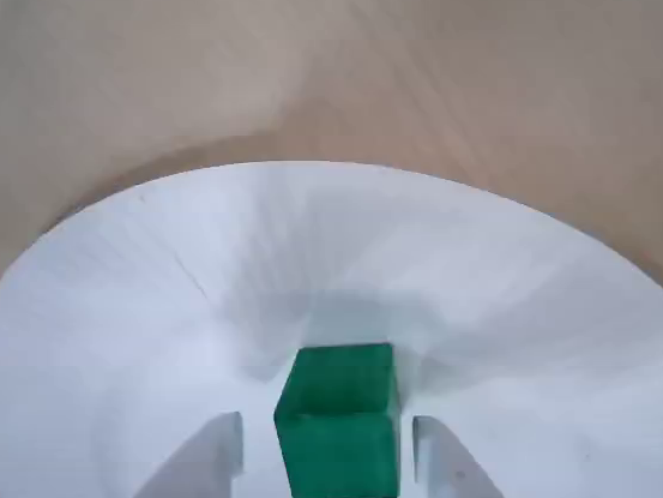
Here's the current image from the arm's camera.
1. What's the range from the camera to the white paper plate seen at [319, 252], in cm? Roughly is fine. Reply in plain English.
Looking through the camera, the white paper plate seen at [319, 252] is about 8 cm away.
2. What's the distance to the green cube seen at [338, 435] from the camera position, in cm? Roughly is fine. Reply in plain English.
The distance from the camera to the green cube seen at [338, 435] comes out to 7 cm.
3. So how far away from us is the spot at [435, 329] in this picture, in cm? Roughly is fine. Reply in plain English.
The scene depth at the spot at [435, 329] is 9 cm.
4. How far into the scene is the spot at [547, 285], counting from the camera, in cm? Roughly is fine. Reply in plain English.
The spot at [547, 285] lies at roughly 8 cm from the camera.
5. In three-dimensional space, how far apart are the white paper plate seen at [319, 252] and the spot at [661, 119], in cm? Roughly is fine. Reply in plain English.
The real-world distance between the white paper plate seen at [319, 252] and the spot at [661, 119] is approximately 6 cm.
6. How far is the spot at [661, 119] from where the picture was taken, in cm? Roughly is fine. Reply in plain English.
Looking through the camera, the spot at [661, 119] is about 7 cm away.
